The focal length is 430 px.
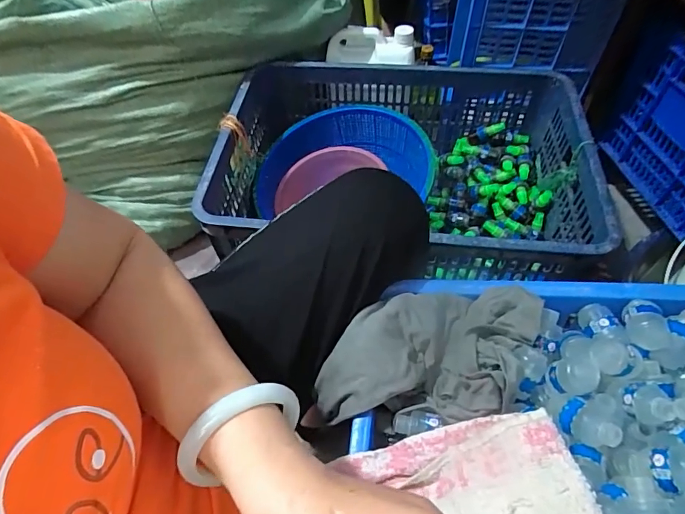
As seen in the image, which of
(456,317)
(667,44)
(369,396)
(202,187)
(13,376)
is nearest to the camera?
(13,376)

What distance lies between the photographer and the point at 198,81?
80.6cm

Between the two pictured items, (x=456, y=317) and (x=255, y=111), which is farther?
(x=255, y=111)

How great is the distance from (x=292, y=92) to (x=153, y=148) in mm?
298

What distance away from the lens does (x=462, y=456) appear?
1.102 feet

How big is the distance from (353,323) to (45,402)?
0.898 feet

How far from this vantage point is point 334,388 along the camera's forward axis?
404 millimetres

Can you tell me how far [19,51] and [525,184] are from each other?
92.0 cm

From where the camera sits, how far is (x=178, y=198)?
923 mm

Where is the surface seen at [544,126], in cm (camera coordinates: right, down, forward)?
(40.1, -25.9, 86.2)

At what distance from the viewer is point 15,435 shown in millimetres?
163

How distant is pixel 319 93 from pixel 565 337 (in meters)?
0.68

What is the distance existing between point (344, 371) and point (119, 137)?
68.2cm

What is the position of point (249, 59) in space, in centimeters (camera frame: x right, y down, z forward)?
(-17.6, -37.3, 82.0)

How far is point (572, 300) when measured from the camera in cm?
43.4

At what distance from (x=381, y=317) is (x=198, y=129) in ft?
2.02

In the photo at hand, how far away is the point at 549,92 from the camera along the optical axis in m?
0.83

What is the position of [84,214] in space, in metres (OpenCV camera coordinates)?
(-0.170, -0.028, 0.286)

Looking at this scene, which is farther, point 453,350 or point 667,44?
point 667,44

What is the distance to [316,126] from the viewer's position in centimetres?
94.3

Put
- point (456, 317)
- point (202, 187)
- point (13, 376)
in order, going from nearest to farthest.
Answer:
point (13, 376), point (456, 317), point (202, 187)

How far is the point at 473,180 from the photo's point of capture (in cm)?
88.6
